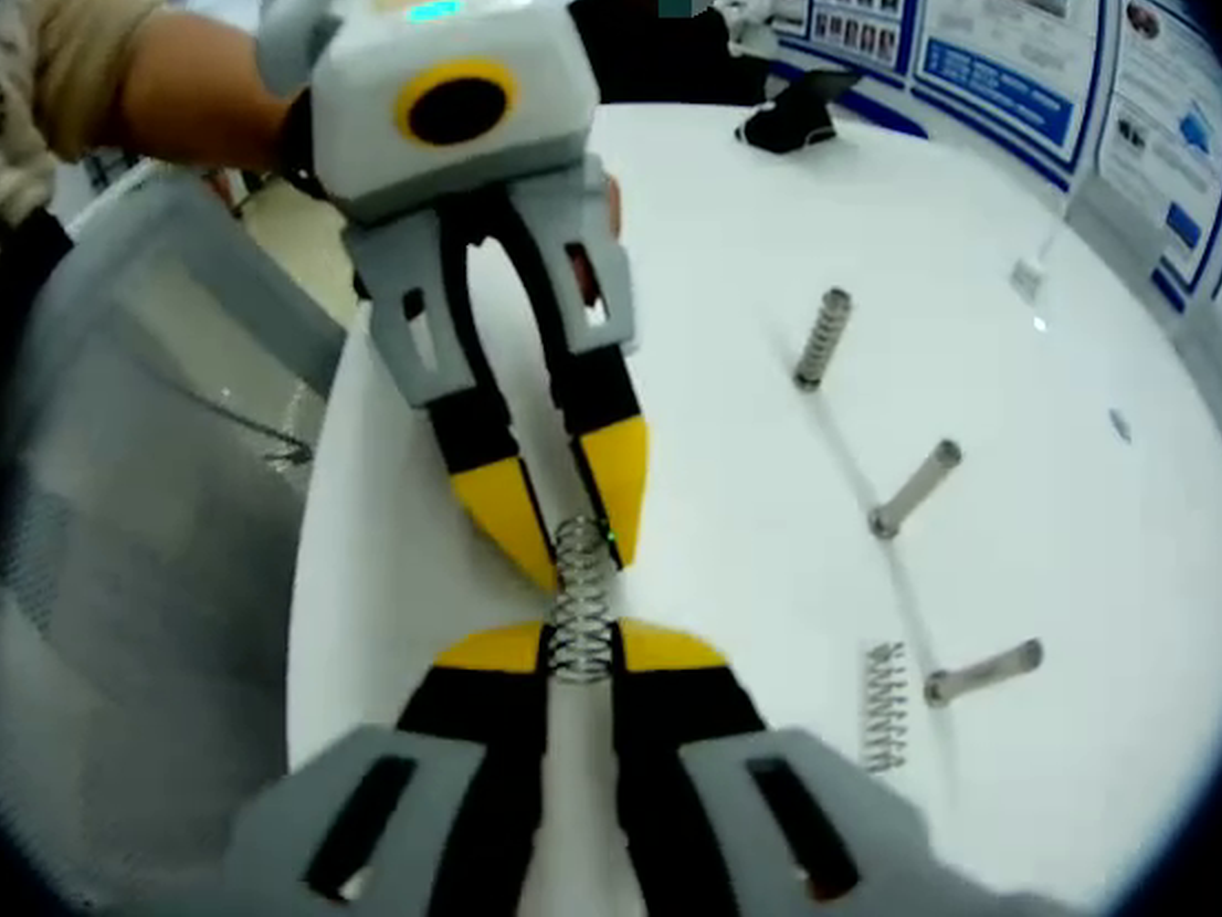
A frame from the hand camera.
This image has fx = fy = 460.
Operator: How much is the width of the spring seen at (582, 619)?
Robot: 1.5 cm.
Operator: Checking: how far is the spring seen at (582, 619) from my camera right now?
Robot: 12.1 cm.
